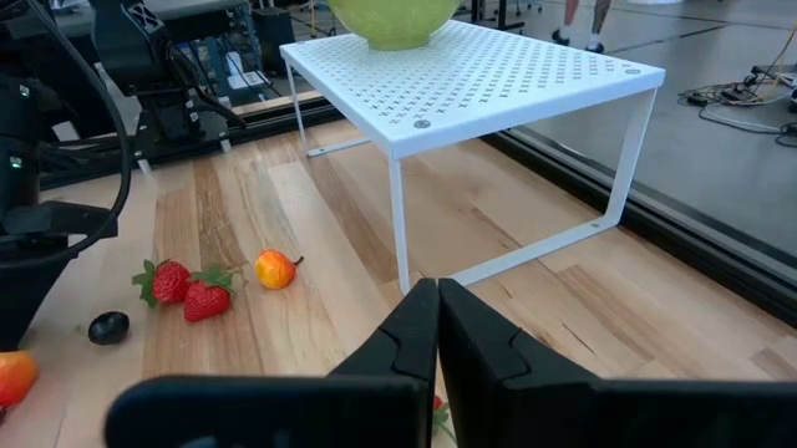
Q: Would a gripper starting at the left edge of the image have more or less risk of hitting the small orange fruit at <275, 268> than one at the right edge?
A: More.
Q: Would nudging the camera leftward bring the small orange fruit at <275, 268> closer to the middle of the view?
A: Yes.
